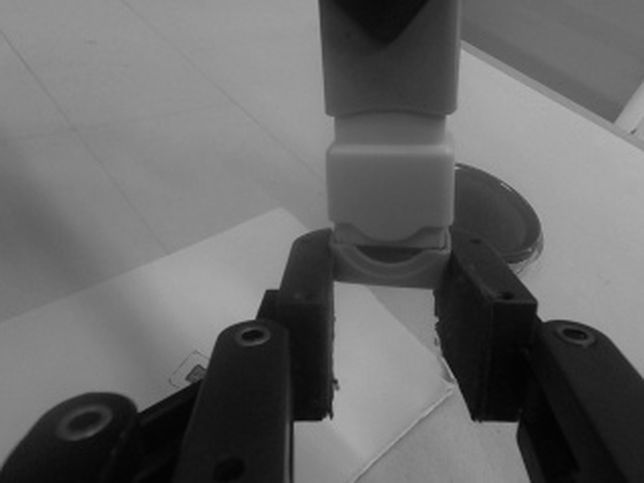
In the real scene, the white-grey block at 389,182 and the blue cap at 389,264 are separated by 1.8 centimeters, point to point.
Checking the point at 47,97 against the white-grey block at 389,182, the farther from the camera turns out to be the point at 47,97.
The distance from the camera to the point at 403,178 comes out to 7.8 centimeters.
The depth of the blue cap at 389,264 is 8.8 centimeters.
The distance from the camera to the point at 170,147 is 22.4 centimeters.
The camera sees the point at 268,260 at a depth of 18.1 centimeters.
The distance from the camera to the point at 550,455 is 6.3 centimeters.
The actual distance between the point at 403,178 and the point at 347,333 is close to 9.6 centimeters.
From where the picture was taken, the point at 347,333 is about 16.3 centimeters away.
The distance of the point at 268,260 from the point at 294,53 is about 22.3 centimeters.
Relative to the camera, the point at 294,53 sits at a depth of 34.2 centimeters.
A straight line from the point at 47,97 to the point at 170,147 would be 7.2 centimeters long.
